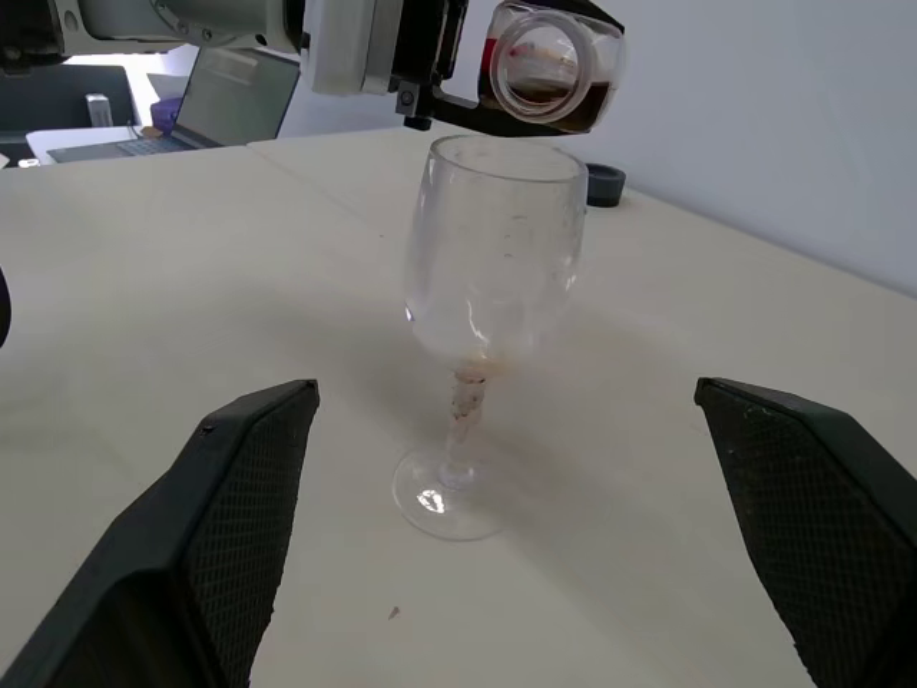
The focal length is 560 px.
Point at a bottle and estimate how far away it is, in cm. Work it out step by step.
Position in the image: (552, 60)
Opposite edges: (486, 43), (620, 78)
Span in pixels = √((620 − 486)² + (78 − 43)²) = 138 px
Physical span ≈ 5.3 cm
Depth = focal length × physical span ÷ span in pixels = 560 × 5.3 ÷ 138 = 21.5 cm
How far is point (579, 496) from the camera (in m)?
0.301
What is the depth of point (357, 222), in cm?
57.5
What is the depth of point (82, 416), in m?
0.308
